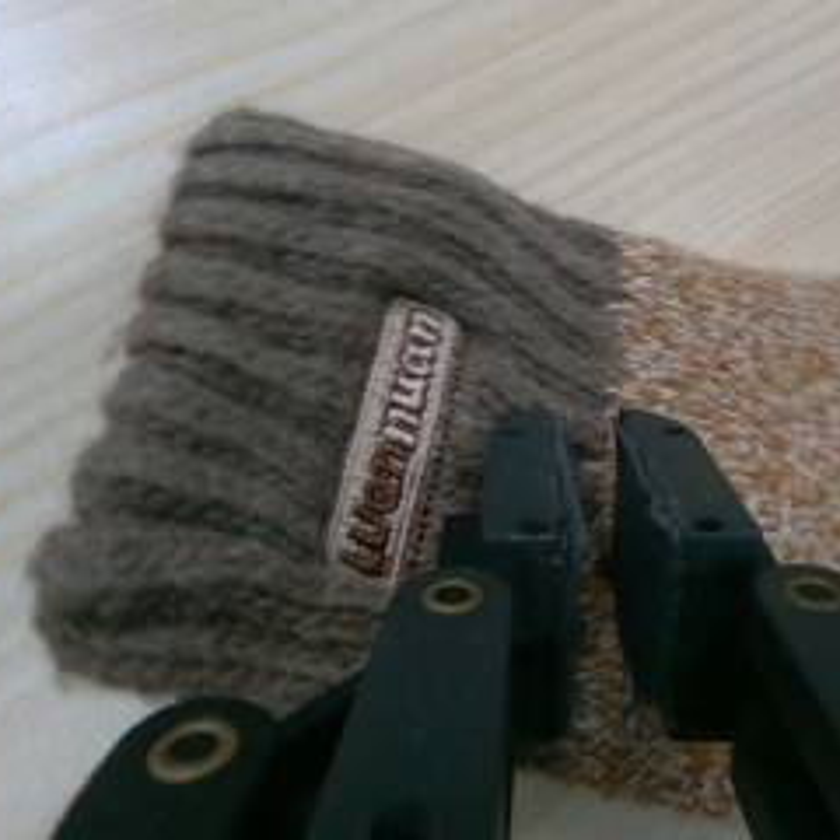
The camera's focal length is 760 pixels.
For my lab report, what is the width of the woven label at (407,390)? Just about 13 mm.
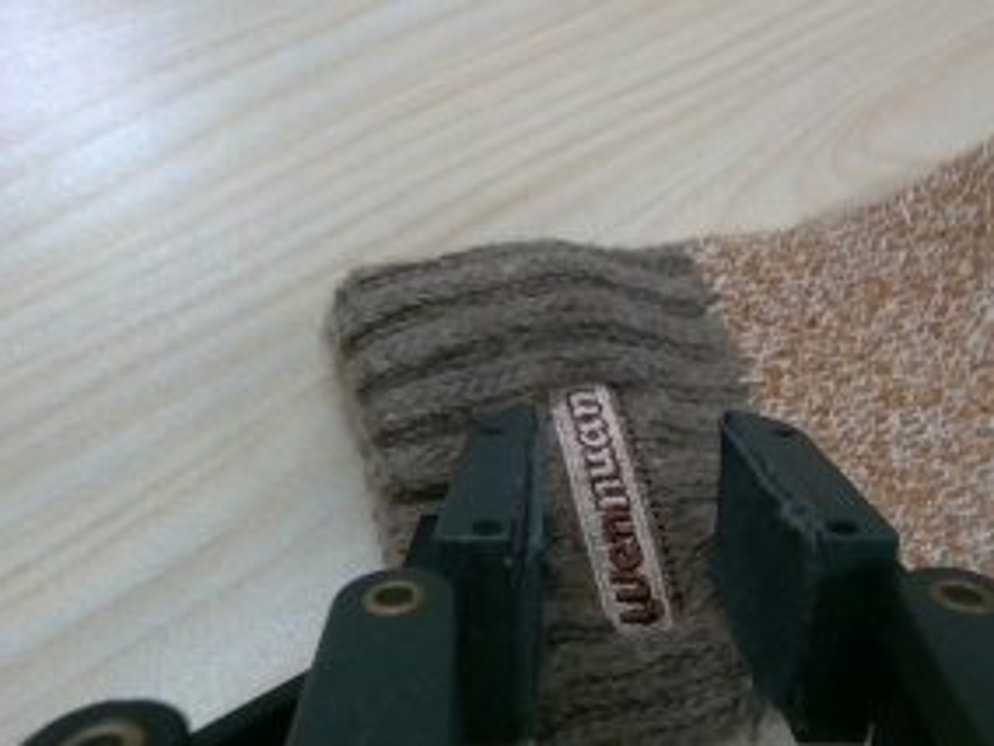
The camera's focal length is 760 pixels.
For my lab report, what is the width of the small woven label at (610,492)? Just about 11 mm.
